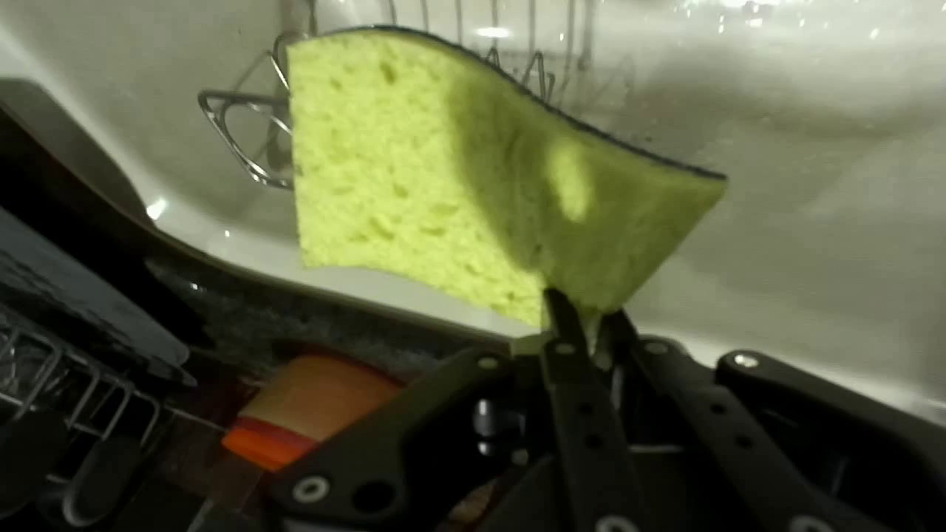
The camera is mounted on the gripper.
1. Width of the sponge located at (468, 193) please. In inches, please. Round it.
Probably around 3in.
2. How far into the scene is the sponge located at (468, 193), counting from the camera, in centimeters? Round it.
Looks like 16cm.
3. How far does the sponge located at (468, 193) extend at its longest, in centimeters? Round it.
Maybe 12cm.
